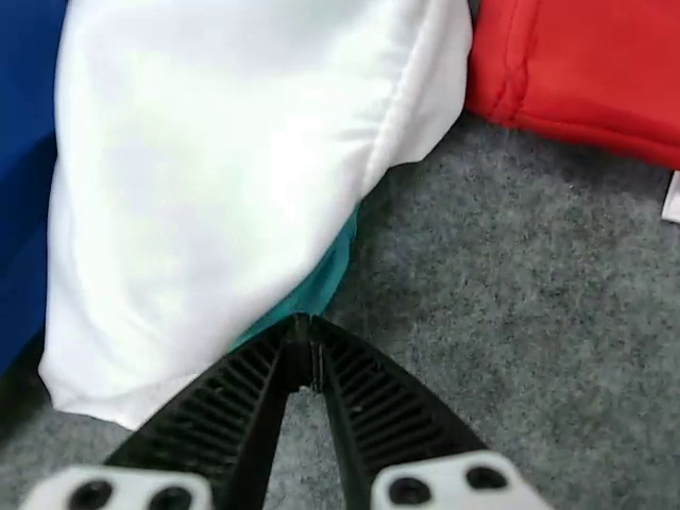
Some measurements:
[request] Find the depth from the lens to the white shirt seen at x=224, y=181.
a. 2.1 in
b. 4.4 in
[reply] b
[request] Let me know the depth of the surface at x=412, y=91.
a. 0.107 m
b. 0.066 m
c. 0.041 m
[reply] a
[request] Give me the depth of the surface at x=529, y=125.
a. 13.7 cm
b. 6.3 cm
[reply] a
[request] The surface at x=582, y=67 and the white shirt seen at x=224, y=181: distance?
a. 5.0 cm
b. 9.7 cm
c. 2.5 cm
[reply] b
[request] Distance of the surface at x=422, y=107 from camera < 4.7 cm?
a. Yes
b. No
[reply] b
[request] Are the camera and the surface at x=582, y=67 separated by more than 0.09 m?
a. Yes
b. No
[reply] a
